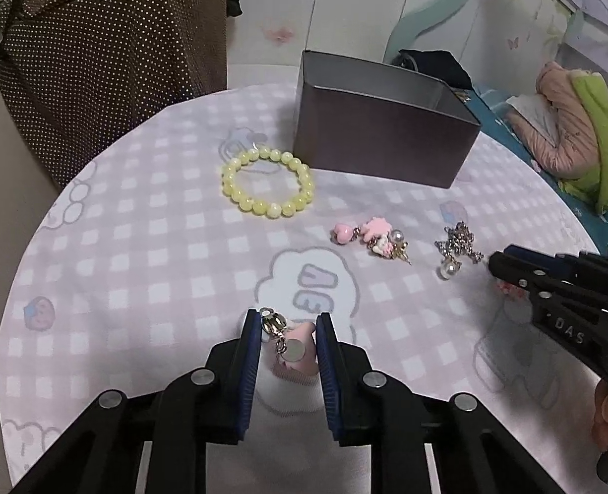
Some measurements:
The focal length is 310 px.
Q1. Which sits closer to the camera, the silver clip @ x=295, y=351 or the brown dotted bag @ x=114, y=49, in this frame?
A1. The silver clip.

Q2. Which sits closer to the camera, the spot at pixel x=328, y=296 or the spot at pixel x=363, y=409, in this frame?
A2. The spot at pixel x=363, y=409.

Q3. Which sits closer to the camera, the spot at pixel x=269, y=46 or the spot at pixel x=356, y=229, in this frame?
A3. The spot at pixel x=356, y=229.

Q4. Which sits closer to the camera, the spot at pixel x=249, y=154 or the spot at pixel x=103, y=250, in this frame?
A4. The spot at pixel x=103, y=250.

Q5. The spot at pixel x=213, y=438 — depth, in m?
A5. 0.065 metres.

